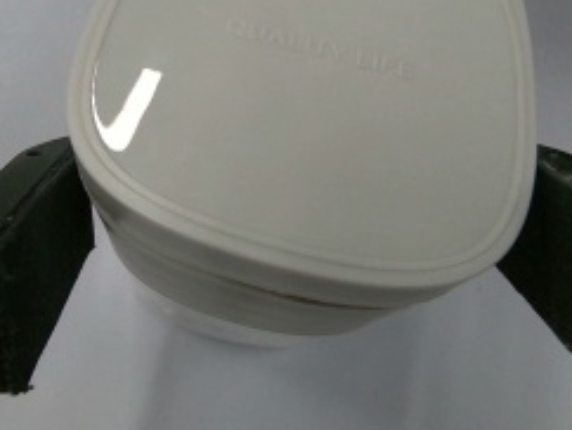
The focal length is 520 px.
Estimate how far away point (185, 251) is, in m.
0.074
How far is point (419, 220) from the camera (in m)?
0.072
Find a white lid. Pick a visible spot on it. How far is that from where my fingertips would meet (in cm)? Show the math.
Where the fingertips would meet: pixel (282, 167), depth ~ 11.2 cm
White lid: pixel (303, 142), depth ~ 7.4 cm
Forward = object depth - fingertip depth = 7.4 - 11.2 = -3.8 cm
Right of the fingertips ~ 0.0 cm
Down from the fingertips ~ -0.4 cm
Distance = sqrt(forward**2 + right**2 + down**2) = sqrt((-3.8)**2 + 0.0**2 + (-0.4)**2) = 3.8 cm
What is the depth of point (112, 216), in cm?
7.9
